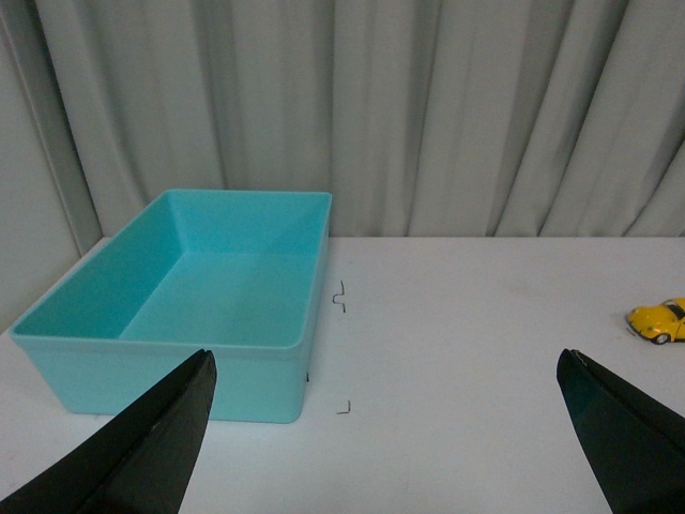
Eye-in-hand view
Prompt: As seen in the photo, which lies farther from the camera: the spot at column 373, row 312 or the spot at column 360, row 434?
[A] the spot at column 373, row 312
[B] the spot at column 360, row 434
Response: [A]

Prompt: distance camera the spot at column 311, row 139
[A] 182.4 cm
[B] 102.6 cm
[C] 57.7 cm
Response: [C]

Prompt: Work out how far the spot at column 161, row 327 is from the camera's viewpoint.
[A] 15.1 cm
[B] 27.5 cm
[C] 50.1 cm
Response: [C]

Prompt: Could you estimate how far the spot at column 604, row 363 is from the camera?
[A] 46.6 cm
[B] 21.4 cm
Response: [A]

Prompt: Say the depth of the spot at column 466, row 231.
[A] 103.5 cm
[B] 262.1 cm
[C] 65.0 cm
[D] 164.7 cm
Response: [C]

